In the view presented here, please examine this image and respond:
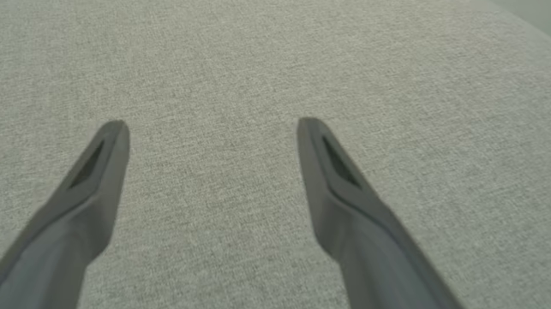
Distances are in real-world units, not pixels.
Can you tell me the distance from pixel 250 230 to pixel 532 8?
1772mm

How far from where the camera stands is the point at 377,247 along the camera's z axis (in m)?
0.08

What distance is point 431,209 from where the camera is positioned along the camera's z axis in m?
0.22

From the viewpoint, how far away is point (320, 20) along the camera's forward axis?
1.065 ft

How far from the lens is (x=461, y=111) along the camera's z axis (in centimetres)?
26.9

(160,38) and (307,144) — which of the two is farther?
(160,38)

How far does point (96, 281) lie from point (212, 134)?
0.312ft

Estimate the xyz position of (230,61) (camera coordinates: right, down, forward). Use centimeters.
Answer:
(-2.9, -6.2, 27.8)

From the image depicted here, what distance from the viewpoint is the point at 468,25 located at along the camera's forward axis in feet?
1.12

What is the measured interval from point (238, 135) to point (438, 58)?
0.16 meters

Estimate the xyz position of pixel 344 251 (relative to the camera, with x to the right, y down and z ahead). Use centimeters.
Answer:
(1.2, 1.8, 8.5)

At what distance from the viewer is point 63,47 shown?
0.27m

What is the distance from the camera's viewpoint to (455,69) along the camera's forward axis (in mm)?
296

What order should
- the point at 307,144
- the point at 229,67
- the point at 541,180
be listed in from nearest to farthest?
the point at 307,144 → the point at 541,180 → the point at 229,67

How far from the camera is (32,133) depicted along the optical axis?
21.7cm

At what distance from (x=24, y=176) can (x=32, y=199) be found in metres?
0.02

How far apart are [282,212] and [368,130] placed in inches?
2.97

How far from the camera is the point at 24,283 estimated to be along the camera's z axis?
6.2 cm

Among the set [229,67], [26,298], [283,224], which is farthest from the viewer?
[229,67]

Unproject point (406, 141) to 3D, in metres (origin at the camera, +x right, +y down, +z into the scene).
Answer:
(0.069, -0.008, 0.246)

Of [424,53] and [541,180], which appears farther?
[424,53]

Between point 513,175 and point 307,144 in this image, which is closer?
point 307,144

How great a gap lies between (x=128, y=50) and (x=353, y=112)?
15.5 centimetres
